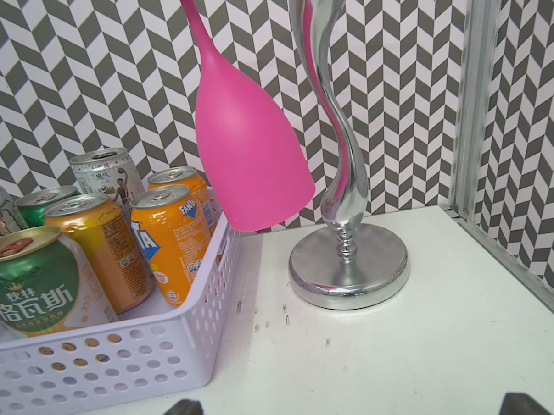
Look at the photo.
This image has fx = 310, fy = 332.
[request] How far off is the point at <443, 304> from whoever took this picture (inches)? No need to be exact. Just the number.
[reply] 11
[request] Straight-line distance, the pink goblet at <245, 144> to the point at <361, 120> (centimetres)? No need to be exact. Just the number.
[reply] 29
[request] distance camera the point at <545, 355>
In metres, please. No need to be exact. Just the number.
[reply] 0.22
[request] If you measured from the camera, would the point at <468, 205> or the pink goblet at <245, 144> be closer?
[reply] pink goblet at <245, 144>
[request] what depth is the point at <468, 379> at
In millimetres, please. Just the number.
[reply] 217
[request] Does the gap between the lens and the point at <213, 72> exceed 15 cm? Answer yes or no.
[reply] yes
